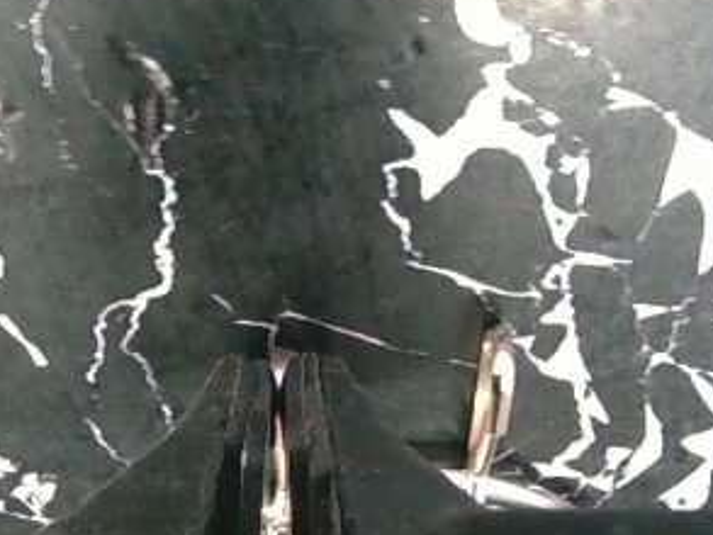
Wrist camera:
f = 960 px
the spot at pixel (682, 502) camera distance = 0.17 m
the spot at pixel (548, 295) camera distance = 0.15 m
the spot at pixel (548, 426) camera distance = 0.16 m
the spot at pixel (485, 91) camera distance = 0.13 m
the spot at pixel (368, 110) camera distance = 0.13 m
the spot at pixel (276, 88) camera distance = 0.13 m
